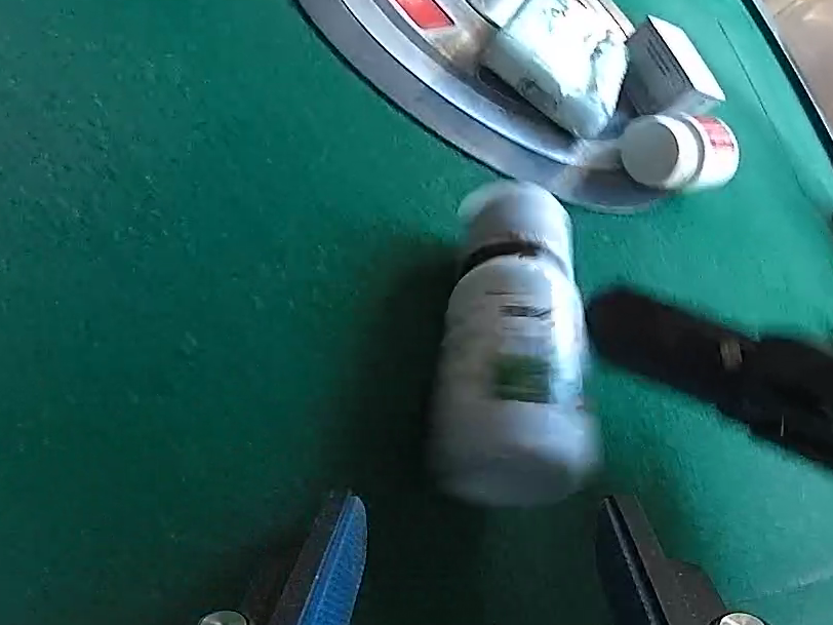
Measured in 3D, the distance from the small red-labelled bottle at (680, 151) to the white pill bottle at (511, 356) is 14.3 centimeters.
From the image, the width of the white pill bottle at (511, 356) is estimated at 3.5 centimeters.
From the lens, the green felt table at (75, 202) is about 12.5 centimeters away.
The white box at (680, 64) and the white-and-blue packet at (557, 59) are 7.9 centimeters apart.
